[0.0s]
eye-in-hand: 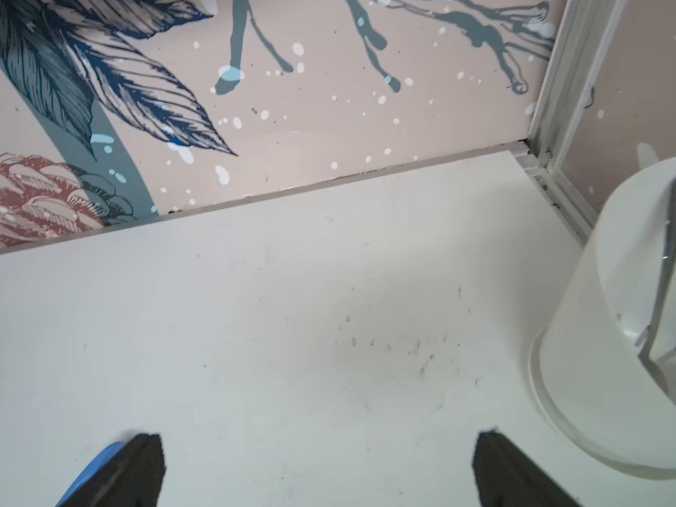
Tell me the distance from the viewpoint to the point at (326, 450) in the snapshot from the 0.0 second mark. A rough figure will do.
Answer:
around 30 cm
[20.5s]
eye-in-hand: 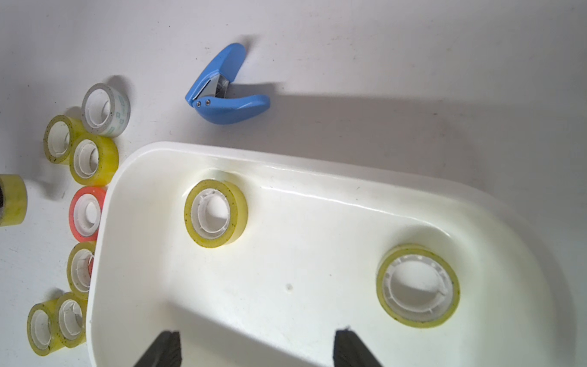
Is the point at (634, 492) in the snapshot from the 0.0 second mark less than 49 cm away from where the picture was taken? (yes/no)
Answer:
yes
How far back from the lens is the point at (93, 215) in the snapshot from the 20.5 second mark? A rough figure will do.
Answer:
around 27 cm
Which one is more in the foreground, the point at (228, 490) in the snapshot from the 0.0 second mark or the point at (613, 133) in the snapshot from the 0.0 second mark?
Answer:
the point at (228, 490) in the snapshot from the 0.0 second mark
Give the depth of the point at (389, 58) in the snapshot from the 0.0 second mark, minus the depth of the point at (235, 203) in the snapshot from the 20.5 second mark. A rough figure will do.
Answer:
24 cm
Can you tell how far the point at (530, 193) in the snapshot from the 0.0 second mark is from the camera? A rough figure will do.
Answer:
around 46 cm
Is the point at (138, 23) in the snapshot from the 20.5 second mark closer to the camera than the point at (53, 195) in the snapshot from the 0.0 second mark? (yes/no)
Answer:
yes
